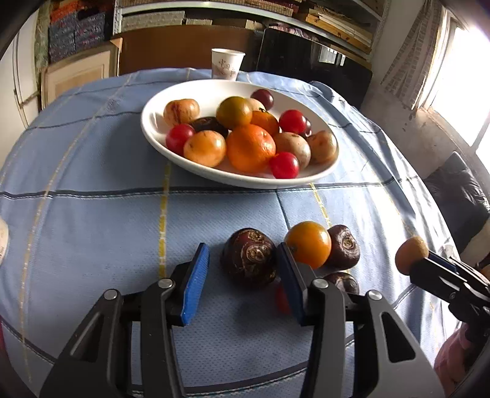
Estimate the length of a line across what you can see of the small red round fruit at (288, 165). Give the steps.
Physical size ≈ 2.7 cm
Edge pixels: (269, 165), (299, 165)
Apparent size = 299 - 269 = 30 px
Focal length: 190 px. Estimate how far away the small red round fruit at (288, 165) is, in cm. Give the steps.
Distance = focal length * physical size / apparent size = 190 * 2.7 / 30 = 17.1 cm
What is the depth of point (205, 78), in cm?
38.0
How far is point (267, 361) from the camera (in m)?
0.10
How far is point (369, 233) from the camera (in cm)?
18.4
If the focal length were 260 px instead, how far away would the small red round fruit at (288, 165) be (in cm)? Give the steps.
Distance = focal length * physical size / apparent size = 260 * 2.7 / 30 = 23.4 cm
